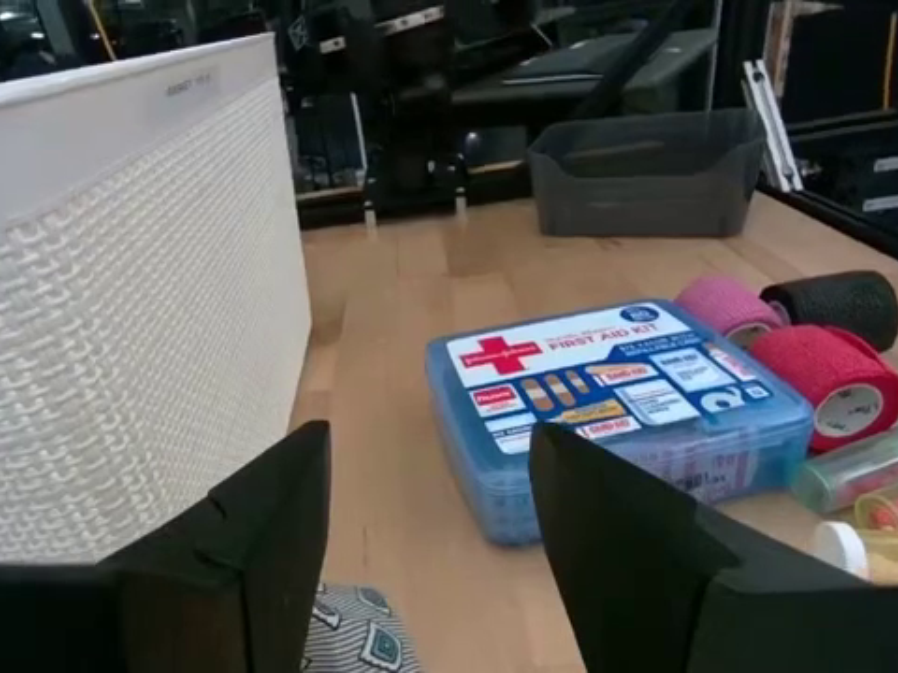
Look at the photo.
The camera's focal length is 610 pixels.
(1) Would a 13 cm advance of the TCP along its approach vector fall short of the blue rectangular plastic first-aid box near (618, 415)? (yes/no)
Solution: yes
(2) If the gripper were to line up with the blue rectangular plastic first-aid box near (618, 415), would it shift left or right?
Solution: right
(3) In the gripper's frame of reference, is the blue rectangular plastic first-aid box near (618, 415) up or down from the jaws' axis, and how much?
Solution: down 7.6 cm
